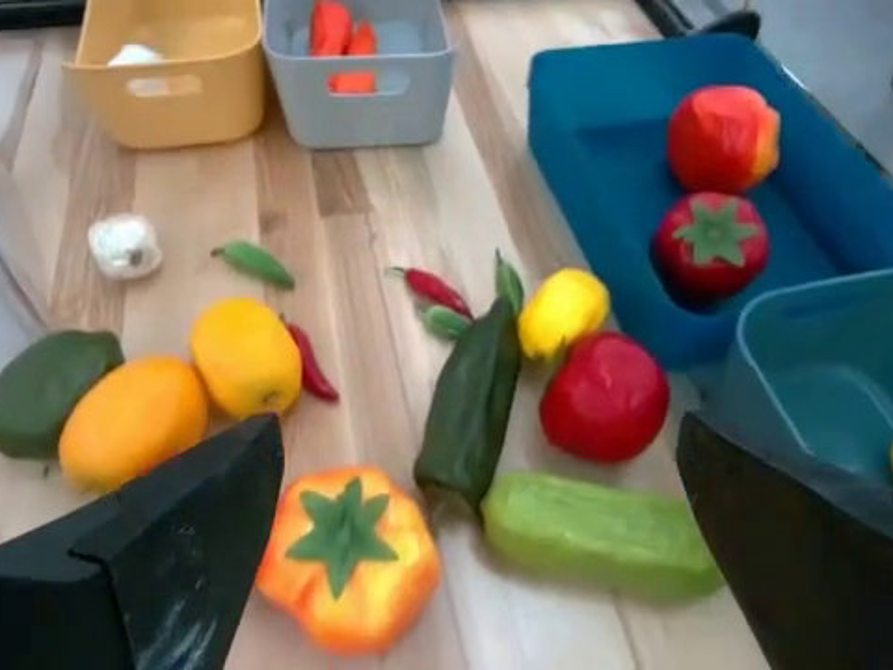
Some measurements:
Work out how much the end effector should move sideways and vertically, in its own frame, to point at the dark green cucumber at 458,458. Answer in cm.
0.4 cm right and 10.7 cm down

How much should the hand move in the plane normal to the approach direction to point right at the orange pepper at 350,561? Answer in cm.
4.2 cm left and 11.3 cm down

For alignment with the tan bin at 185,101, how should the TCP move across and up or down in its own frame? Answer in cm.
18.8 cm left and 6.3 cm up

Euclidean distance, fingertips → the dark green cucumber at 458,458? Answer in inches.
7.8 in

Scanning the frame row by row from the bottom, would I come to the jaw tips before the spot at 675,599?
no

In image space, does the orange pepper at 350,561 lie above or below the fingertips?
below

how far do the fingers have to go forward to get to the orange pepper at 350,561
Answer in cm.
10.1 cm

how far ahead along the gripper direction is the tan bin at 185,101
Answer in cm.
37.5 cm

